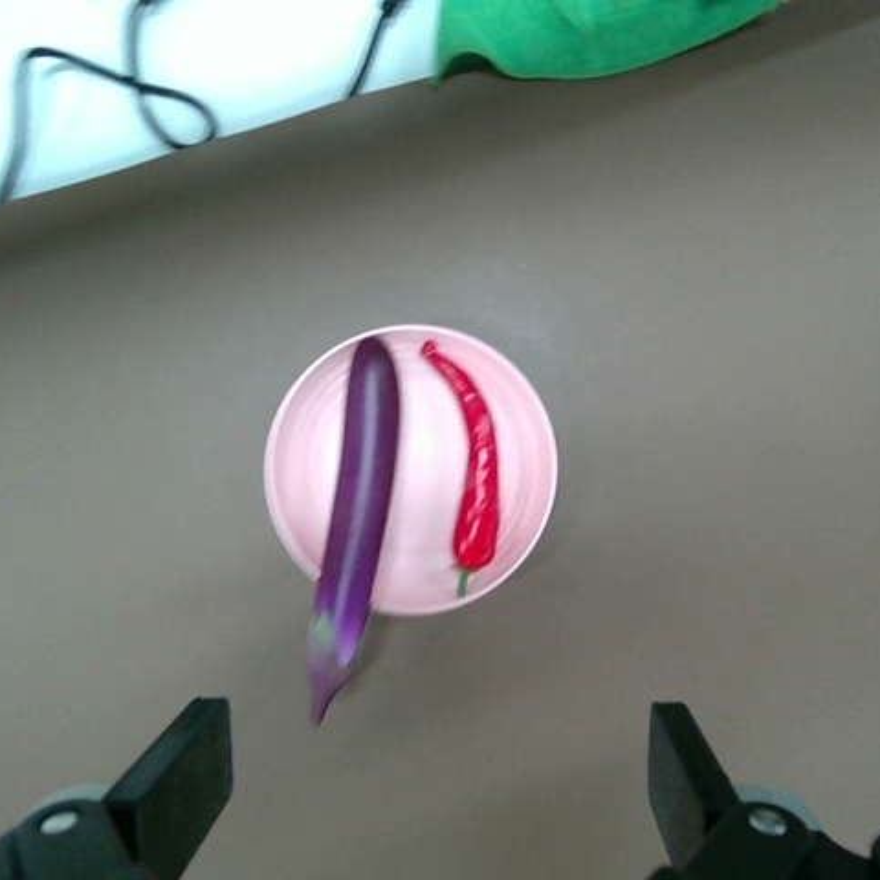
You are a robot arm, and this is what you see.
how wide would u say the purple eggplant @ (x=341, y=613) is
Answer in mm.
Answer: 36
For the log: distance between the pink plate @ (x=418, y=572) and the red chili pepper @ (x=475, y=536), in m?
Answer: 0.048
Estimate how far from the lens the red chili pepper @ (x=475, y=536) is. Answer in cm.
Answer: 50.2
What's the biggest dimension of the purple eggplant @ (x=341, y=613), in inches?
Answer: 9.6
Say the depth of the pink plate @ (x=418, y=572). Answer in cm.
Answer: 50.4
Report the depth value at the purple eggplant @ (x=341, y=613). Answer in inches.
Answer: 18.0
